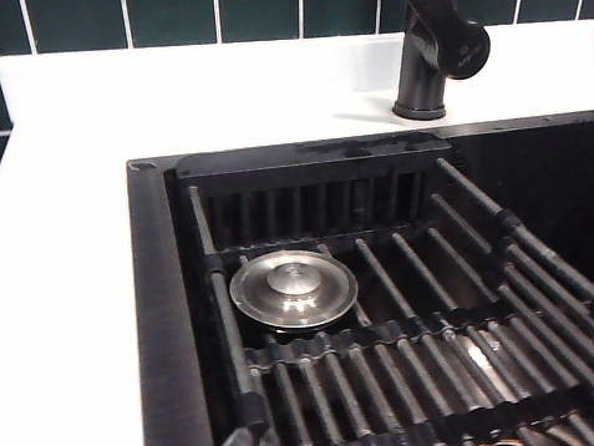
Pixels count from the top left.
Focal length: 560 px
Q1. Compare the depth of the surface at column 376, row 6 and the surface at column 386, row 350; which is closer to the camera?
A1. the surface at column 386, row 350

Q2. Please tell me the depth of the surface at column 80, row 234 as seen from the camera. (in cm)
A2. 34.1cm

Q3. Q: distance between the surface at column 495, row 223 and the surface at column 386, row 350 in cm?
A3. 11.0cm

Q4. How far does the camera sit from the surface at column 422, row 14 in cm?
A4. 40.8cm

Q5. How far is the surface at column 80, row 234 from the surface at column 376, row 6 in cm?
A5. 35.6cm

